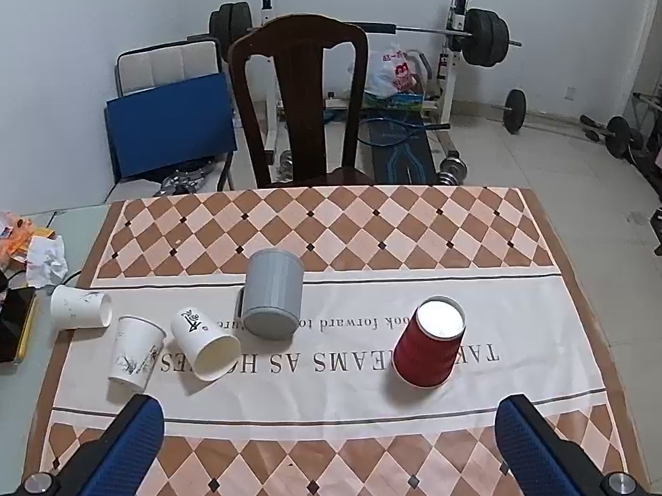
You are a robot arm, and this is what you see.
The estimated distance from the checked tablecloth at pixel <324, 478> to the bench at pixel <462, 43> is 191 cm.
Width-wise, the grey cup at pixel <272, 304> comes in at 7 cm.
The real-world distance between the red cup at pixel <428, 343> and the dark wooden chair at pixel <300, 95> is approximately 85 cm.
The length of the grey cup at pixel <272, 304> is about 11 cm.
